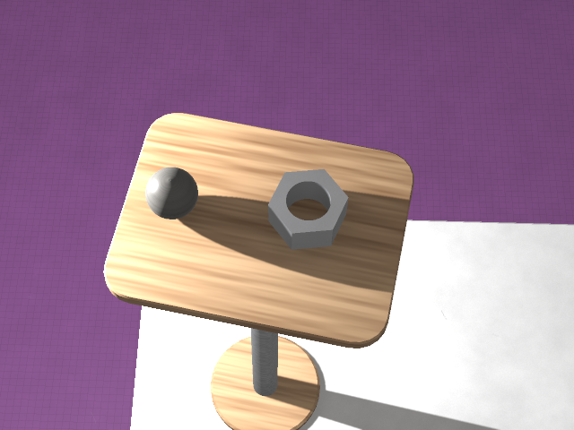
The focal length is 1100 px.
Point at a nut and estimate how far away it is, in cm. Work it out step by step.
Pixel: (313, 190)
Edges: (268, 212), (346, 206)
Size in the image = √((346 − 268)² + (212 − 206)²) = 78 px
True size ≈ 4.3 cm
Distance from the camera = focal length × true size / size in the image = 1100 × 4.3 / 78 = 60.6 cm
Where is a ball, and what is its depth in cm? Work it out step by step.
Pixel: (171, 193)
Edges: (145, 193), (197, 193)
Size in the image = 197 − 145 = 52 px
True size ≈ 2.8 cm
Distance from the camera = focal length × true size / size in the image = 1100 × 2.8 / 52 = 59.2 cm
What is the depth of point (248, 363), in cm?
87.6
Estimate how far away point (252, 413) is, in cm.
85.7
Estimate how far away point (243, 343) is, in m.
0.884
